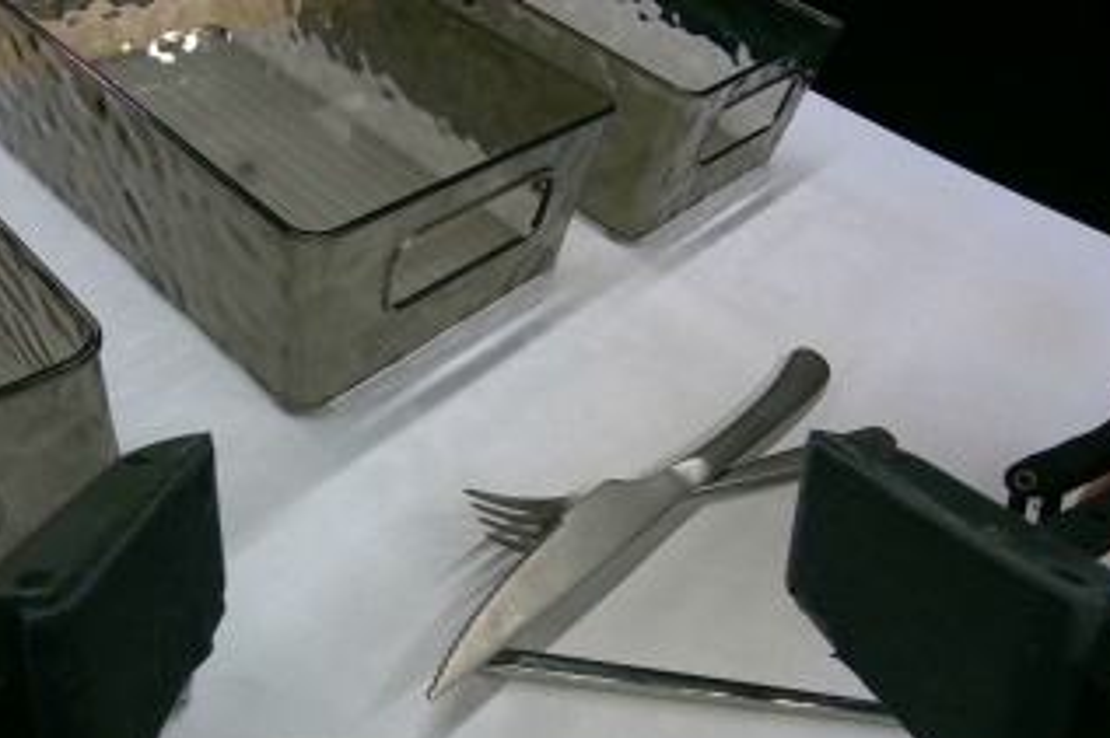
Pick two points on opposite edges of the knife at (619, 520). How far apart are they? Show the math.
Physical span ≈ 1.8 cm
Edge pixels: (597, 491), (633, 538)
Span in the image = √((633 - 597)² + (538 - 491)²) = 59 px
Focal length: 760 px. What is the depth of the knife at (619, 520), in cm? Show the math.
Depth = focal length × physical span / span in the image = 760 × 1.8 / 59 = 23.2 cm
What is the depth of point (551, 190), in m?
0.282
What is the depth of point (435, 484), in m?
0.249
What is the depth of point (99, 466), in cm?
18.8
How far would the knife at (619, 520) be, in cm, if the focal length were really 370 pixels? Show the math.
Depth = focal length × physical span / span in the image = 370 × 1.8 / 59 = 11.3 cm
